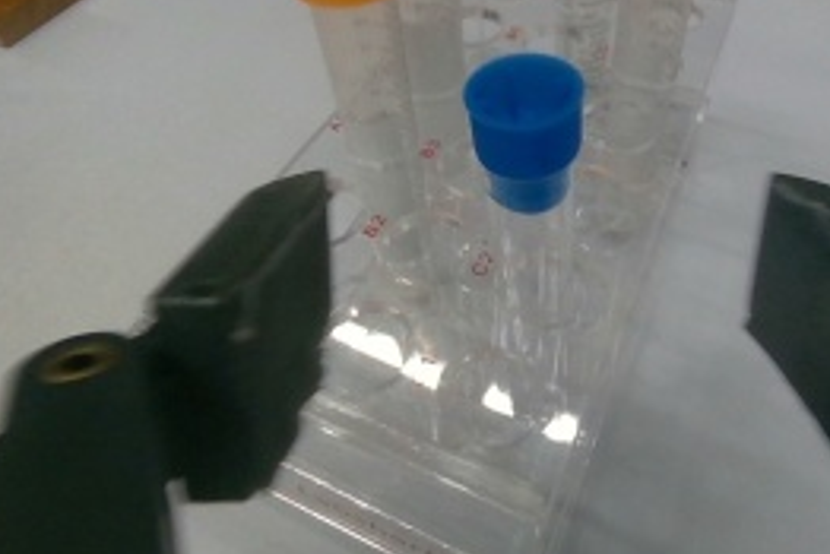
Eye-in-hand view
teleop here, will the blue cap fit between the pads at 2.9 centimetres open? Yes or no?
Yes
How far away from the viewer does the blue cap sit? Spell it out.
Ten centimetres
Length of the blue cap (longest side)? Spell it out.
Two centimetres
